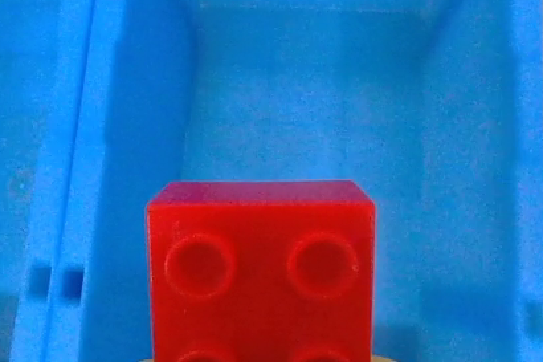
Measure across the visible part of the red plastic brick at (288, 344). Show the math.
Real size ≈ 2.8 cm
Endpoints: (154, 344), (370, 344)
Apparent size = 370 - 154 = 216 px
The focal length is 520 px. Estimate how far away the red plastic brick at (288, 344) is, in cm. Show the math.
Distance = focal length · real size / apparent size = 520 · 2.8 / 216 = 6.7 cm
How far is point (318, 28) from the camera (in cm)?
28.8
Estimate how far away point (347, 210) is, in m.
0.064
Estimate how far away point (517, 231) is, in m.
0.156
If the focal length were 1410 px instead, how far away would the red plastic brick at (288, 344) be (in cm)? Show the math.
Distance = focal length · real size / apparent size = 1410 · 2.8 / 216 = 18.3 cm
